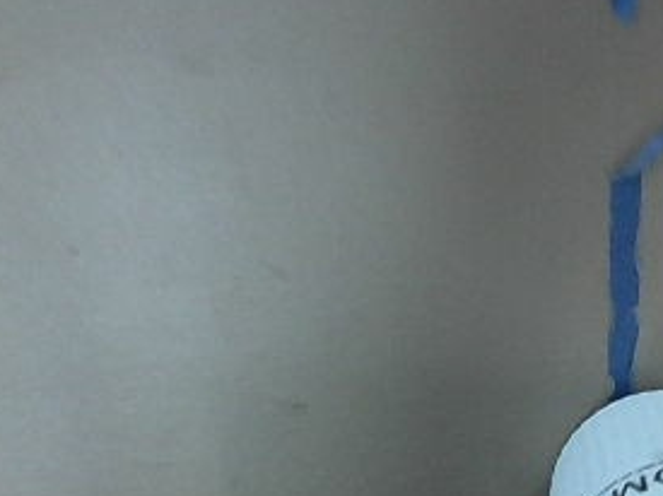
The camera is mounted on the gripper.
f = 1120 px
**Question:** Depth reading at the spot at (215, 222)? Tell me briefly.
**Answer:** That's 36.4 cm.

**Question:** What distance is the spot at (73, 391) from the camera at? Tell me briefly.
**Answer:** Estimated at 38.3 cm.

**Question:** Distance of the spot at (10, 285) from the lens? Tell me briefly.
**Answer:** Somewhere near 37.8 cm.

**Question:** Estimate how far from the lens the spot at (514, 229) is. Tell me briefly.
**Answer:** Looks like 35.0 cm.

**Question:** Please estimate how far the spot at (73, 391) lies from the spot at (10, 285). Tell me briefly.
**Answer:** About 3.9 cm.

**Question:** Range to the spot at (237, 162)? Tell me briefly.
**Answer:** Approximately 35.9 cm.

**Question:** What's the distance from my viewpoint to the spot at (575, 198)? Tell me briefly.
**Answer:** 34.5 cm, roughly.

